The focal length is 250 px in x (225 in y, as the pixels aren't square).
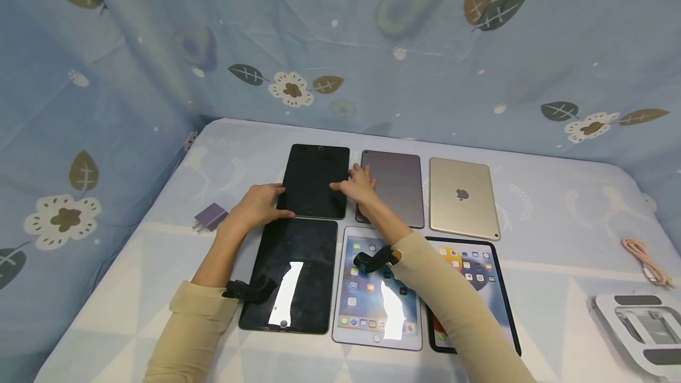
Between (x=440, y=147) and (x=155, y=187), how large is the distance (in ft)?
2.105

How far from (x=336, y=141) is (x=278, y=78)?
19.2cm

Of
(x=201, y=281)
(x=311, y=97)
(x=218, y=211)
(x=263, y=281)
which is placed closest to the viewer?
(x=201, y=281)

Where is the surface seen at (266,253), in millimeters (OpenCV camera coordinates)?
(-140, 125, 458)

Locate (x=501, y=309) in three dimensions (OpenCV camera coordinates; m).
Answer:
(0.253, 0.207, 0.401)

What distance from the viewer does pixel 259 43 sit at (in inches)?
17.84

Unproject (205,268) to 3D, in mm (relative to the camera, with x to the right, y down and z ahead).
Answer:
(-189, 117, 345)

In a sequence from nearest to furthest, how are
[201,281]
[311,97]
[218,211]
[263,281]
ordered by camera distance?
[201,281] < [263,281] < [218,211] < [311,97]

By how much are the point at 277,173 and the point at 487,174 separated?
0.463 metres

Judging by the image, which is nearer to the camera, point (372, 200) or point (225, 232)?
point (225, 232)

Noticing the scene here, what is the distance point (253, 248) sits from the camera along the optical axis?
1.444 feet

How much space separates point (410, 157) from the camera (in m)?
0.581

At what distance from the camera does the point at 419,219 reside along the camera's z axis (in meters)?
0.492

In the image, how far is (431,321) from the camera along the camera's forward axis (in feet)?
1.276

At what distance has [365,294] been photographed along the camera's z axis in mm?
408

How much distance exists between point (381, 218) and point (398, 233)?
0.037 metres

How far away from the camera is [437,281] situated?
1.087 feet

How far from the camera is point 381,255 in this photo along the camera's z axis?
1.291 feet

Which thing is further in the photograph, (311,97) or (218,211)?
(311,97)

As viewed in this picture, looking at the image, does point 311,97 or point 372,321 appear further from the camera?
point 311,97

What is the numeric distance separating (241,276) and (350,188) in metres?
0.240

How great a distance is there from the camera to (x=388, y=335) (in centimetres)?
37.5

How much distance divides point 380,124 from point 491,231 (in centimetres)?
34.3
